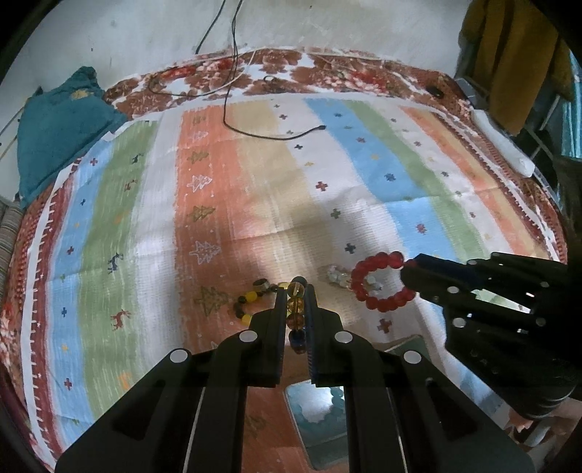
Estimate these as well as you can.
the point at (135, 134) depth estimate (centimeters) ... 39.2
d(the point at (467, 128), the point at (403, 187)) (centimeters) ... 71.3
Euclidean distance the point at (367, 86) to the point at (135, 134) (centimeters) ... 74.9
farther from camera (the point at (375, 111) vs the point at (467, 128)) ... point at (467, 128)
